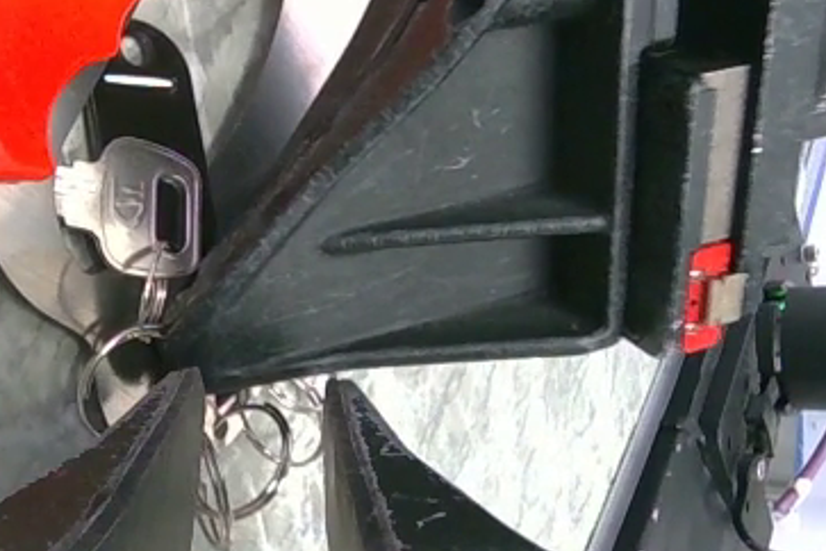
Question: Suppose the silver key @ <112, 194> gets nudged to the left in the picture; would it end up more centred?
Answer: no

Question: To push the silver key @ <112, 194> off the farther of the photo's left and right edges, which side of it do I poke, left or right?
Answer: left

